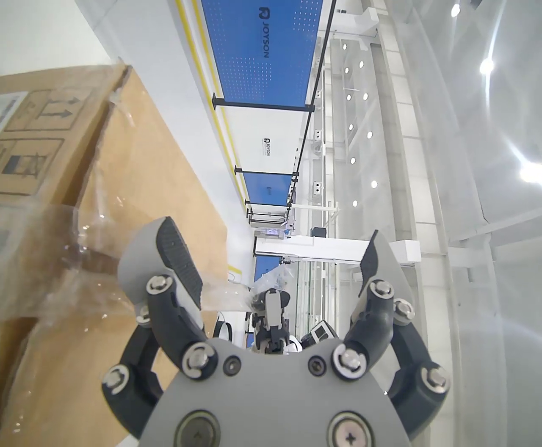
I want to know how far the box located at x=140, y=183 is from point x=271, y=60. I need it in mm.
roughly 2274 mm

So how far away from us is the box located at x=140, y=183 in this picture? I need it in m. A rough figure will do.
roughly 0.14 m

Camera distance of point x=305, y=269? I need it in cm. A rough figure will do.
roughly 768 cm

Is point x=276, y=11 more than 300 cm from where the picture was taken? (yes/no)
no

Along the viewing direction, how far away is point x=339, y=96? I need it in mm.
roughly 7218 mm

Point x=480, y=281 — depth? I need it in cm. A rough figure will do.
roughly 393 cm

